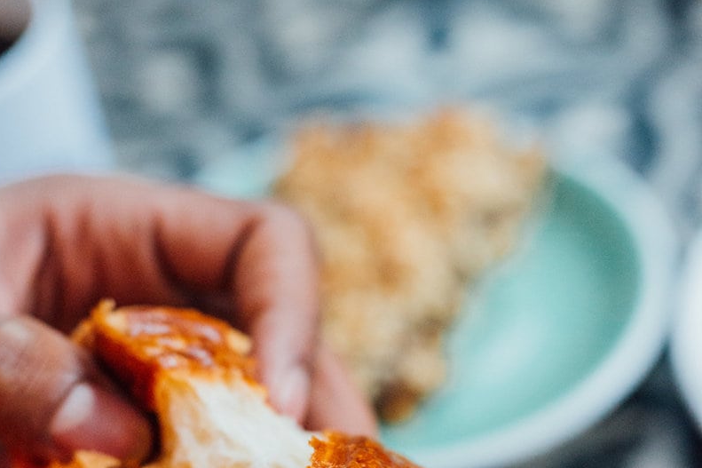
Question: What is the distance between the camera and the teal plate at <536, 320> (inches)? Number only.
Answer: 20.5

